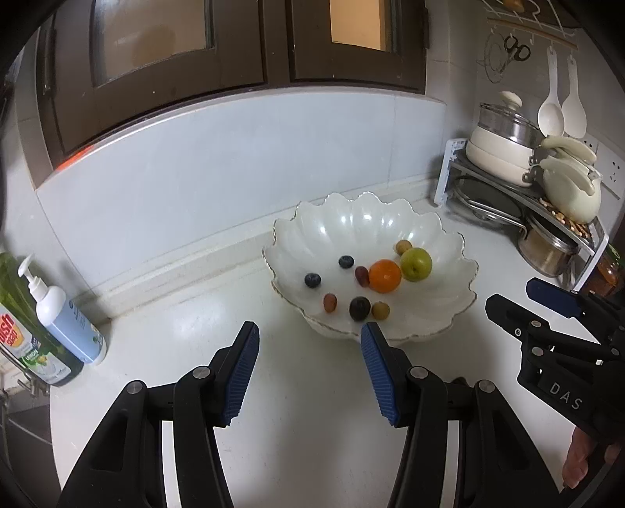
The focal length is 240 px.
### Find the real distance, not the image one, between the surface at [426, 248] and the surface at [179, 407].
37.7 centimeters

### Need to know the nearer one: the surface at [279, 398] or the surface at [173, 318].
The surface at [279, 398]

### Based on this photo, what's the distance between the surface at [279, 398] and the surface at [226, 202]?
26.6 centimeters

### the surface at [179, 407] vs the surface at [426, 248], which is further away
The surface at [426, 248]

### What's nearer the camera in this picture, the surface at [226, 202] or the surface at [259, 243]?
The surface at [226, 202]

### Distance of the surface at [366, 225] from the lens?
40.0 centimeters

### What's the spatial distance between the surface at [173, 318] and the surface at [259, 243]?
18.0 centimeters

